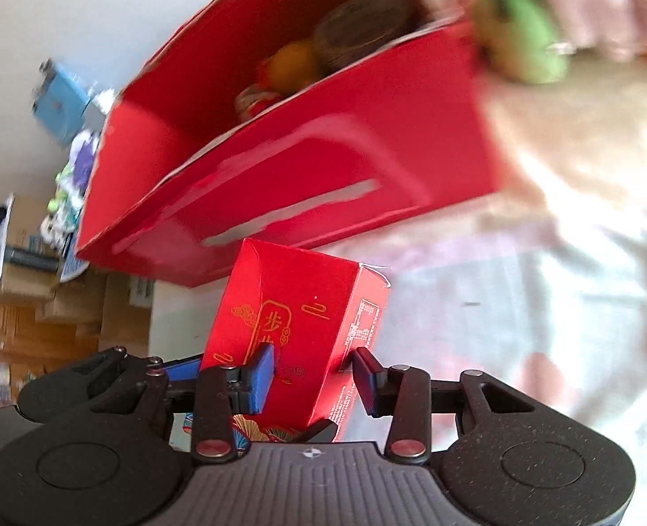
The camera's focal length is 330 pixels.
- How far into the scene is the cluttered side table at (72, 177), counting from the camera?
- Measured from the camera, the cluttered side table at (72, 177) is 73.2 centimetres away.
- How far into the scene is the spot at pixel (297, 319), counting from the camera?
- Measured from the camera, the spot at pixel (297, 319) is 14.5 centimetres away.
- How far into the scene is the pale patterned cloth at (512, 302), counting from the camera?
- Measured from the camera, the pale patterned cloth at (512, 302) is 17.1 centimetres away.
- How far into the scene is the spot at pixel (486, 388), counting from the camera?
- Measured from the camera, the spot at pixel (486, 388) is 7.9 centimetres away.
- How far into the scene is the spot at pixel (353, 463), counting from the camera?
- Measured from the camera, the spot at pixel (353, 463) is 5.2 centimetres away.
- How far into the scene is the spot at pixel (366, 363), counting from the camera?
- Measured from the camera, the spot at pixel (366, 363) is 11.8 centimetres away.
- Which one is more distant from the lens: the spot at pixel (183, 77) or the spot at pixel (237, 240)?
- Of the spot at pixel (183, 77) and the spot at pixel (237, 240), the one sitting further away is the spot at pixel (183, 77).
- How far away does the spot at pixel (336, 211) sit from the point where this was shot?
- The spot at pixel (336, 211) sits 21.1 centimetres from the camera.
